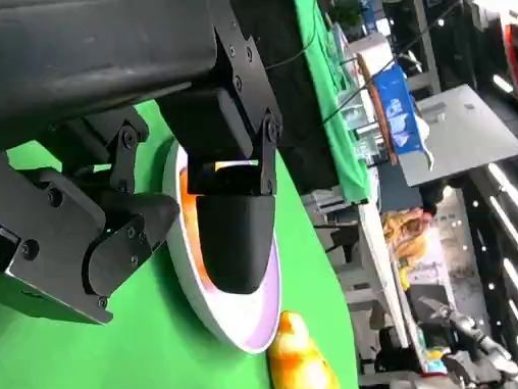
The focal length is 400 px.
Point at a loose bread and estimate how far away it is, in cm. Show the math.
Pixel: (301, 375)
Edges: (269, 369), (325, 360)
Size in the image = √((325 - 269)² + (369 - 360)²) = 57 px
Real size ≈ 5.6 cm
Depth = focal length × real size / size in the image = 400 × 5.6 / 57 = 39.3 cm
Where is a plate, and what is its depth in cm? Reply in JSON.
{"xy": [240, 318], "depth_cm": 33.8}
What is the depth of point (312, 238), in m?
0.71
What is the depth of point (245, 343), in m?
0.31
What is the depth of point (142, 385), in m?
0.21
